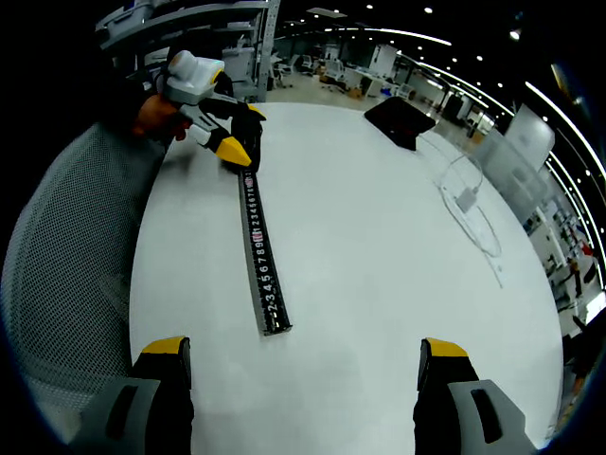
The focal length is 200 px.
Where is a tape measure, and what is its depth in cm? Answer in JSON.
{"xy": [268, 302], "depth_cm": 16.9}
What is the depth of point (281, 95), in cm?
255.4
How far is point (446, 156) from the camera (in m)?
0.536
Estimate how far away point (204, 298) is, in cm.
17.4
